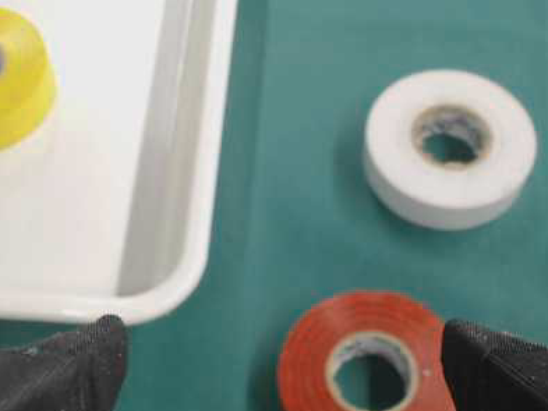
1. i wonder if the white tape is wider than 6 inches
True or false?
False
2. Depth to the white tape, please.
~16.6 inches
